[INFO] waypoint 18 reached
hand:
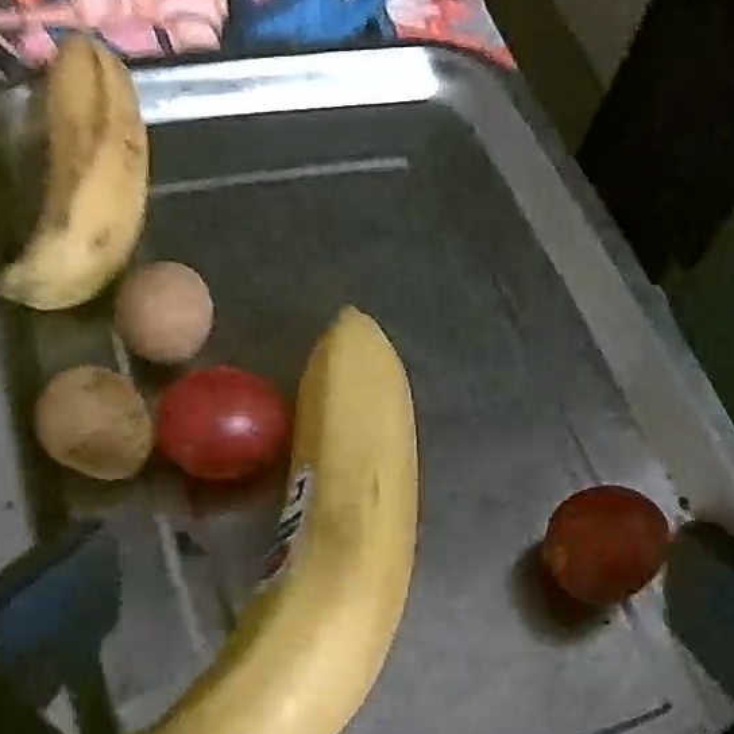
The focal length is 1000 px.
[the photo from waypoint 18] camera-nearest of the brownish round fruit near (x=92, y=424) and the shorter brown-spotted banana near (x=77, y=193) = The brownish round fruit.
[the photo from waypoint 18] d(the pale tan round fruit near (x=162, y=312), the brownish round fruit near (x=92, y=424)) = 3.9 centimeters.
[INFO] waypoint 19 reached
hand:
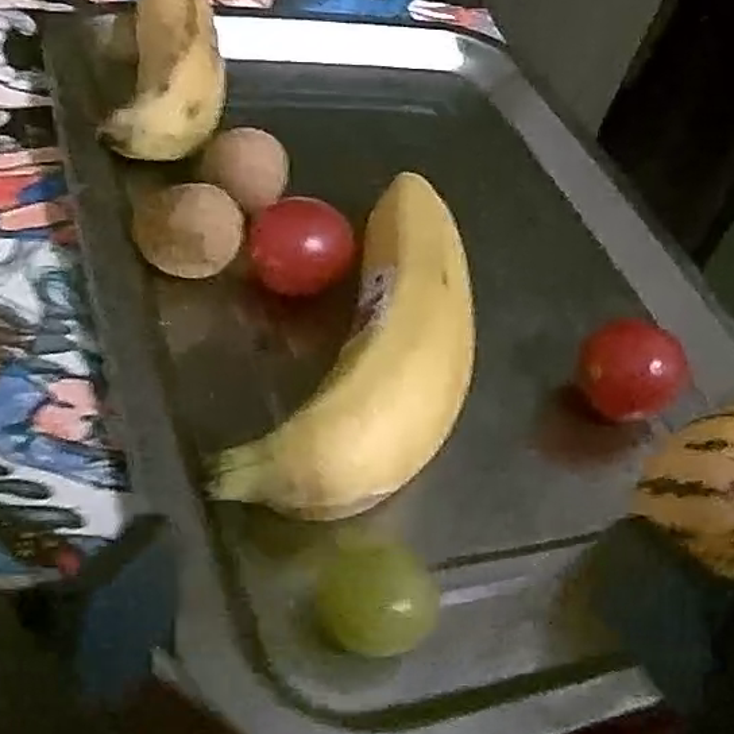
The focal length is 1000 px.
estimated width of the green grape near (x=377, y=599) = 2.7 centimeters.
